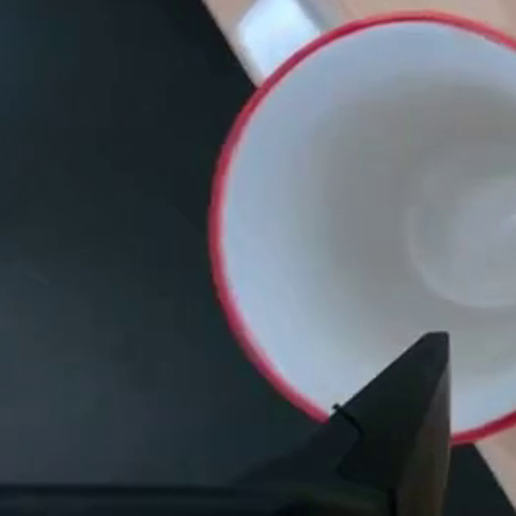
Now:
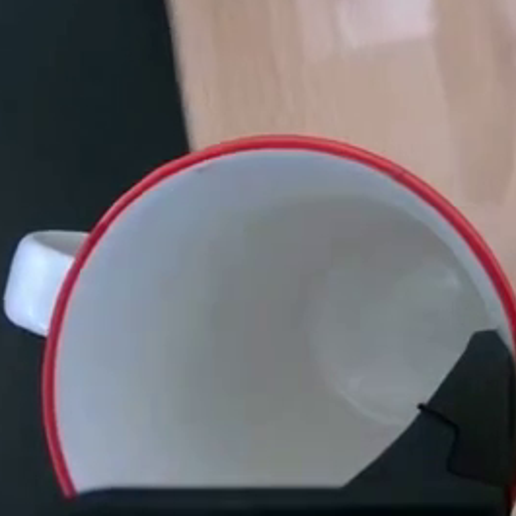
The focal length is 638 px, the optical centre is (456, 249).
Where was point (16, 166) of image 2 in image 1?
[129, 180]
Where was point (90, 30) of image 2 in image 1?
[135, 37]
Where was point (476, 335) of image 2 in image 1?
on the gripper
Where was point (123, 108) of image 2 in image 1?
[191, 94]
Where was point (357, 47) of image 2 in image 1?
out of view
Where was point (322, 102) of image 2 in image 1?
[356, 7]
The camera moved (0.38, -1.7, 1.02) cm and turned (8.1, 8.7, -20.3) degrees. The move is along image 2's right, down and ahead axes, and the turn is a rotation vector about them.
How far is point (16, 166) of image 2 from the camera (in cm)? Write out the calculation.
In image 1: (129, 180)
Lens distortion: too large to triangulate
Depth ≈ 27.6 cm
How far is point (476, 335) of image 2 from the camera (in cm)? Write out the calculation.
In image 1: it moves with the camera, so can't triangulate
Depth ≈ 10.3 cm
